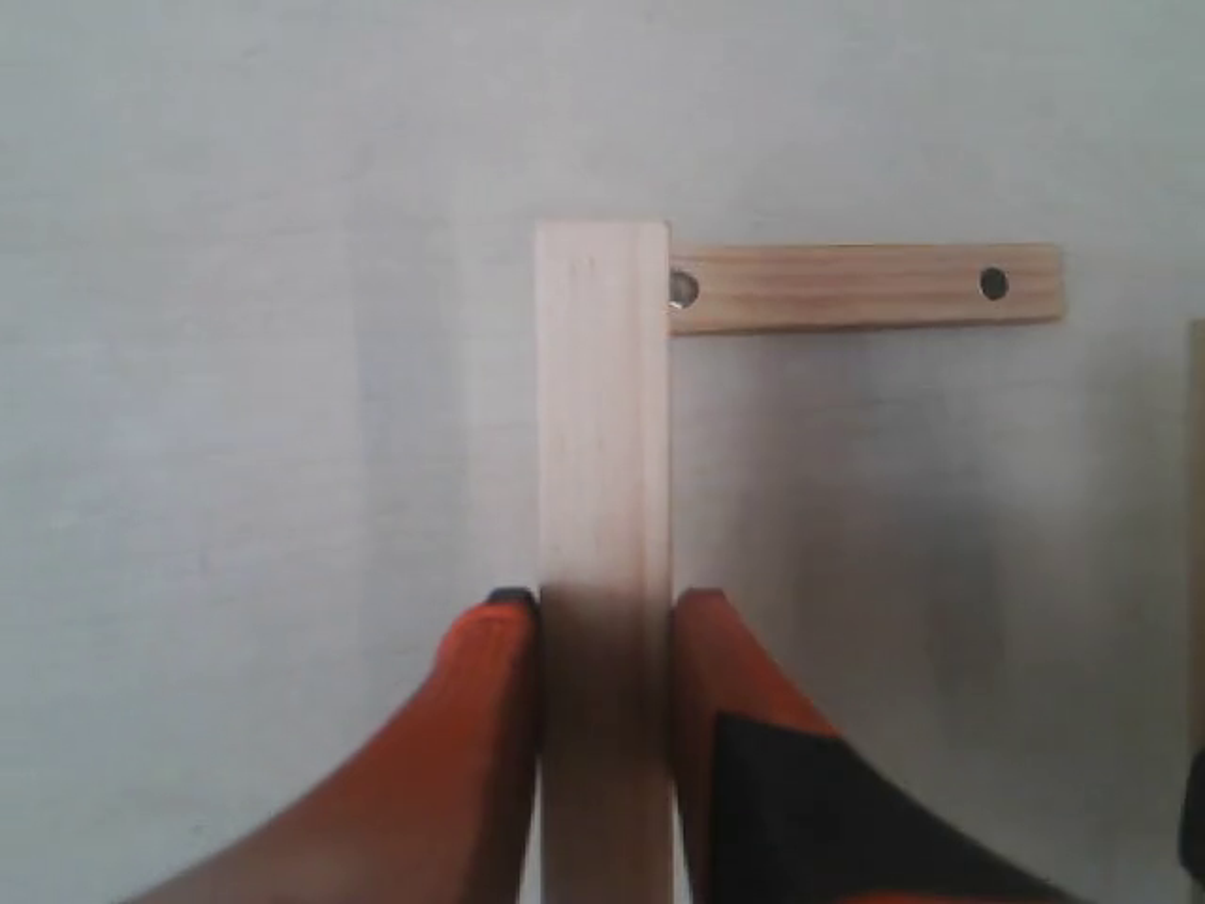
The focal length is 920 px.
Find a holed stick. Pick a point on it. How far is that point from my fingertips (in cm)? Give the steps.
Where the fingertips would meet: pixel (612, 657), depth ≈ 12.0 cm
Holed stick: pixel (867, 287), depth ≈ 20.6 cm
Forward = object depth − fingertip depth = 20.6 − 12.0 = 8.6 cm
Right of the fingertips ≈ 5.8 cm
Down from the fingertips ≈ -5.9 cm
Distance = √(forward² + right² + down²) = √(8.6² + 5.8² + (-5.9)²) = 11.9 cm
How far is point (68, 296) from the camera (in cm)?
16.7
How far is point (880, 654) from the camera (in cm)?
20.1
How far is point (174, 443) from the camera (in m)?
0.169
